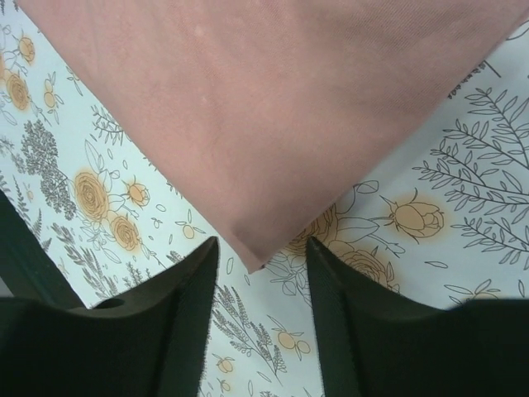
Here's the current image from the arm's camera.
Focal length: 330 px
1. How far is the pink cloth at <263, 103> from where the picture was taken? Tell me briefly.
Roughly 143 mm.
